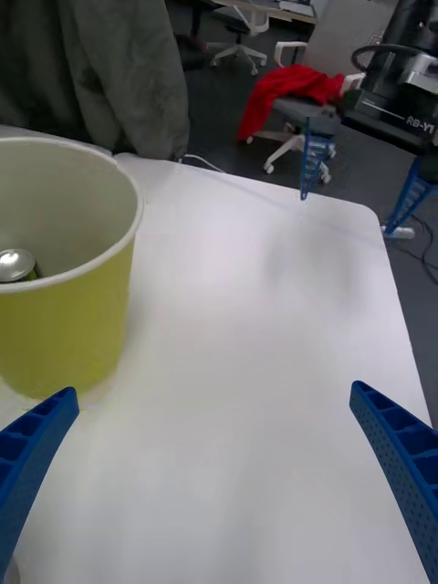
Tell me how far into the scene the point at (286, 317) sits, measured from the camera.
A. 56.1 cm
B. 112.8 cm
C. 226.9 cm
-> A
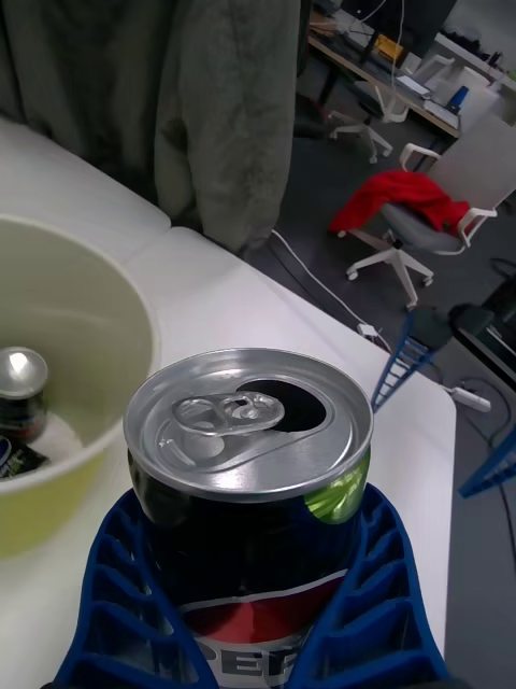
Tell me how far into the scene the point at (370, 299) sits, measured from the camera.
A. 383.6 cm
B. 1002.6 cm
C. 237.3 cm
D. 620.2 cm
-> C
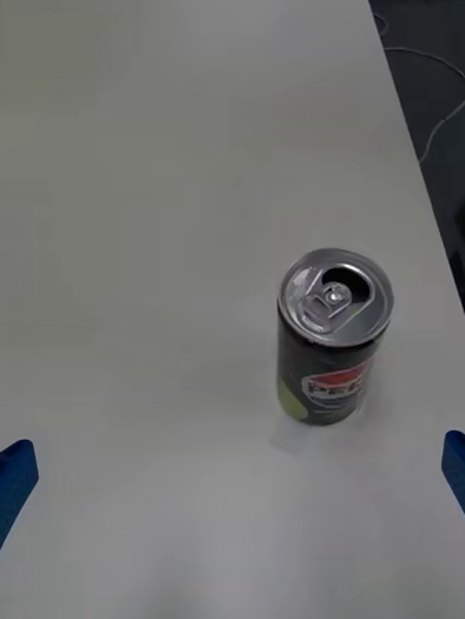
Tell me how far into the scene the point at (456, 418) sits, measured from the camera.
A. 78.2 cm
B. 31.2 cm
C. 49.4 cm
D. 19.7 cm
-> B
